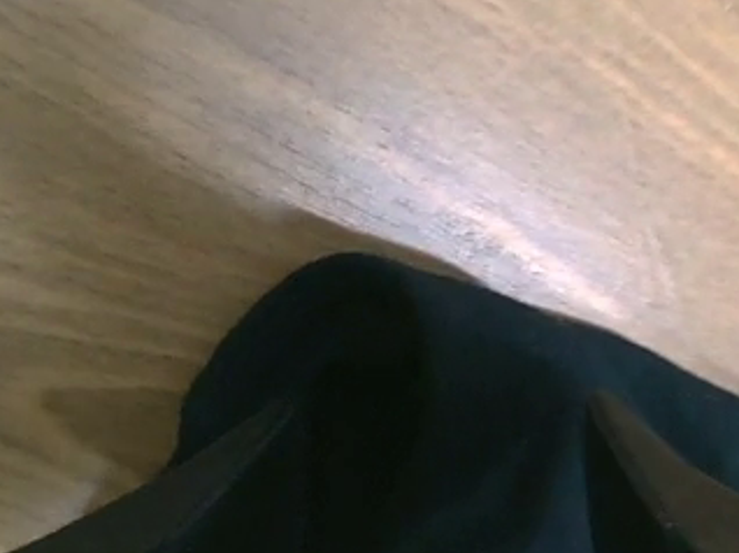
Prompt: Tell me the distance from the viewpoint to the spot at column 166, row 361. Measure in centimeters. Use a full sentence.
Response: The estimated depth of the spot at column 166, row 361 from the camera is 15.3 centimeters.

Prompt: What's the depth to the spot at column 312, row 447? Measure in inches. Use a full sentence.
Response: The z-distance from the camera to the spot at column 312, row 447 is 6.0 inches.

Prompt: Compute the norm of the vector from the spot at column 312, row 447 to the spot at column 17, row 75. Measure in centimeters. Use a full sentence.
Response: The spot at column 17, row 75 lies at a distance from the spot at column 312, row 447 of about 7.1 centimeters.

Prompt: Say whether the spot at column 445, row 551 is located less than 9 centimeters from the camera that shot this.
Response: nope

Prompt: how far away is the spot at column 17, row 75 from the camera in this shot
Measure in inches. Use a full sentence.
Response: Measured from the camera, the spot at column 17, row 75 is 5.3 inches away.

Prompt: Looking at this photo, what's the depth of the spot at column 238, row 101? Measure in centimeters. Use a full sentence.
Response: Looking through the camera, the spot at column 238, row 101 is about 14.6 centimeters away.

